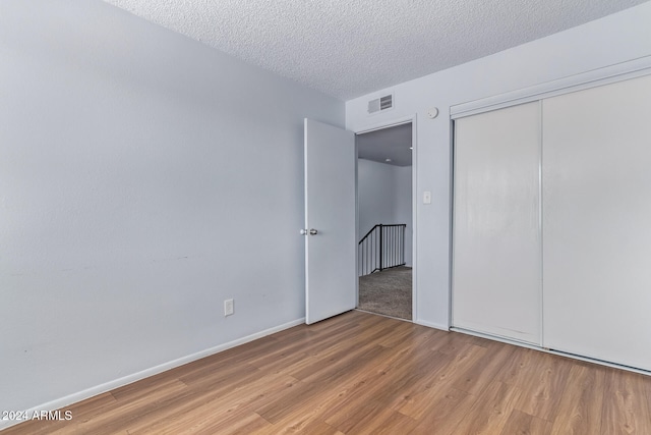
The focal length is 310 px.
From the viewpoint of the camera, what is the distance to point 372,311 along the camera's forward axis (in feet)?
11.7

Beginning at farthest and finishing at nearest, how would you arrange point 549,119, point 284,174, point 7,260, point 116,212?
1. point 284,174
2. point 549,119
3. point 116,212
4. point 7,260

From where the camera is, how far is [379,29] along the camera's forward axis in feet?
7.33

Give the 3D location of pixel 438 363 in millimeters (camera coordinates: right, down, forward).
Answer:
(819, 1051, 2271)

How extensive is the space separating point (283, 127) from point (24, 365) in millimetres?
2419

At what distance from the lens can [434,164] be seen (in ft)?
9.81

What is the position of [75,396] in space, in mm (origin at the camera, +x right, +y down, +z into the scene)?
(-1438, 1031, 1811)

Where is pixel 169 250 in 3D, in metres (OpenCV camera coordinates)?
(-1.10, 0.23, 2.21)

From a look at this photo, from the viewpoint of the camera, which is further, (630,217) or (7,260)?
(630,217)

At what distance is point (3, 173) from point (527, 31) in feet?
11.2

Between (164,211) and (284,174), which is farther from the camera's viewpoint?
(284,174)

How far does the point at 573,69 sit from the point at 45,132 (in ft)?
11.3

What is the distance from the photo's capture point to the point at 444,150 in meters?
2.92

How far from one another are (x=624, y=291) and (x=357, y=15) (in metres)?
2.58

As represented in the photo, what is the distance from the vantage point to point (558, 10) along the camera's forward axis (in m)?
2.07

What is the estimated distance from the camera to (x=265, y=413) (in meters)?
1.72

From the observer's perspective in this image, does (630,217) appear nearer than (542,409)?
No

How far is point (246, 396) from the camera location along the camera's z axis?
187 centimetres

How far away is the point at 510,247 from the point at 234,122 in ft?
8.25

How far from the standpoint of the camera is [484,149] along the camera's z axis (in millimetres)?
2754

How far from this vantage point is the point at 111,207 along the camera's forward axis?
195 centimetres

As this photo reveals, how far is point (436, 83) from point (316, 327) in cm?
260

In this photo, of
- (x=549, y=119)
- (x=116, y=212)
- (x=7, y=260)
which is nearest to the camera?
(x=7, y=260)
